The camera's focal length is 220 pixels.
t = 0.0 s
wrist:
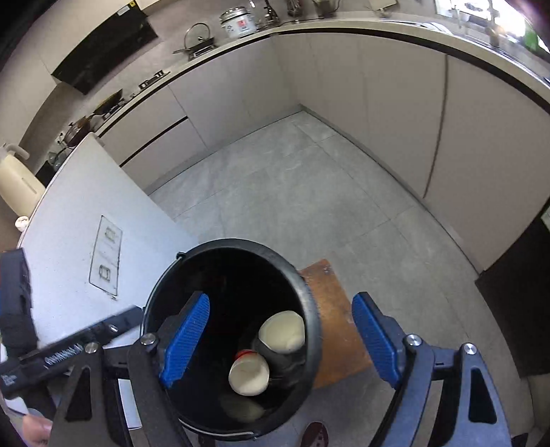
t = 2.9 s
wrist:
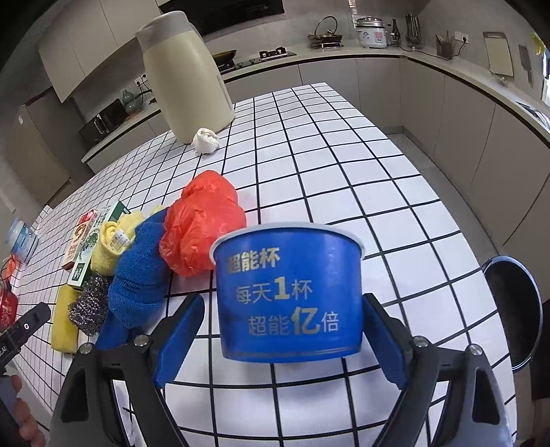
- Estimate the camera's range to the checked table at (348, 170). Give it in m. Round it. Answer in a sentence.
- The z-distance from the camera to the checked table at (348, 170) is 0.22 metres.
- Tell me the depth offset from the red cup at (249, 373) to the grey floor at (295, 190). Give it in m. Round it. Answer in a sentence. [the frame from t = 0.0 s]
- The front-to-back separation from the red cup at (249, 373) back to the grey floor at (295, 190) is 0.96 metres.
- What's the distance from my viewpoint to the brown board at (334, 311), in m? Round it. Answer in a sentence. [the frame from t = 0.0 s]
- The camera sees the brown board at (334, 311) at a depth of 0.40 metres.
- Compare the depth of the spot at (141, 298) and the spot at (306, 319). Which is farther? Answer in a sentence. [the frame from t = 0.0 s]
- From the camera's viewpoint, the farther of the spot at (141, 298) and the spot at (306, 319) is the spot at (141, 298).
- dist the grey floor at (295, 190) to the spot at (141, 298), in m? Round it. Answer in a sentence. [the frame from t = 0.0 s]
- The distance from the grey floor at (295, 190) to the spot at (141, 298) is 1.00 metres.
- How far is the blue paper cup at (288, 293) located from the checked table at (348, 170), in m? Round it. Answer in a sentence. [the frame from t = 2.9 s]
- The checked table at (348, 170) lies at a distance from the blue paper cup at (288, 293) of about 0.18 metres.
